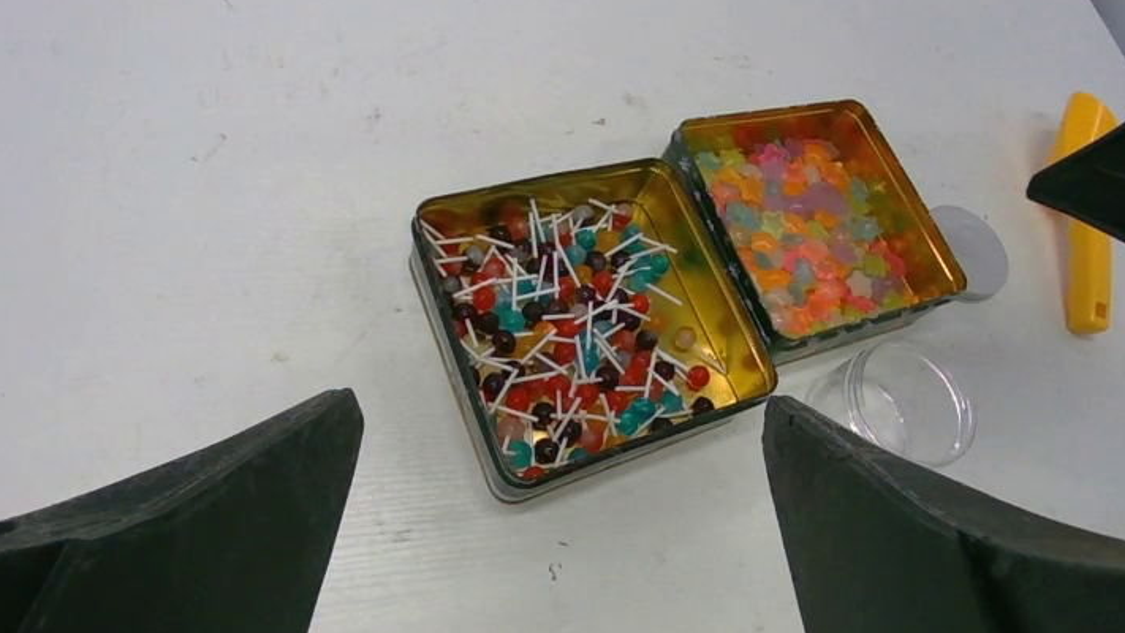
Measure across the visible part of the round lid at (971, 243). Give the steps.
Real size ~ 7.9 cm
Endpoints: (960, 207), (989, 296)
Size in pixels = sqrt((989 - 960)**2 + (296 - 207)**2) = 94 px
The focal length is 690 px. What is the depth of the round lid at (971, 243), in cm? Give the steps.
Depth = focal length * real size / size in pixels = 690 * 7.9 / 94 = 58.0 cm
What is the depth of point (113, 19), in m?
0.44
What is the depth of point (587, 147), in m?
0.50
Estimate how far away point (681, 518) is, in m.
0.40
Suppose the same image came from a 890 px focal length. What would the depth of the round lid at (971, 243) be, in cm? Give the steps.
Depth = focal length * real size / size in pixels = 890 * 7.9 / 94 = 74.8 cm
